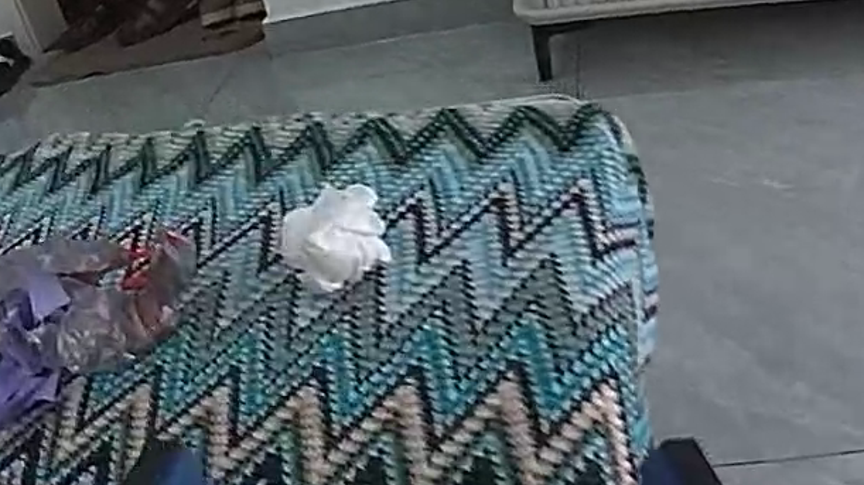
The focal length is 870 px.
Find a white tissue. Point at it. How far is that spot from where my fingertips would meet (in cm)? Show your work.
Where the fingertips would meet: pixel (430, 464), depth ≈ 12.9 cm
White tissue: pixel (328, 239), depth ≈ 40.5 cm
Ahead = object depth - fingertip depth = 40.5 - 12.9 = 27.6 cm
Right of the fingertips ≈ -4.5 cm
Down from the fingertips ≈ -3.0 cm
Straight-line distance = √(ahead² + right² + down²) = √(27.6² + (-4.5)² + (-3.0)²) = 28.1 cm
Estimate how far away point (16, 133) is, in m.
2.006
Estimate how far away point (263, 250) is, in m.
0.460
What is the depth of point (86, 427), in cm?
37.6
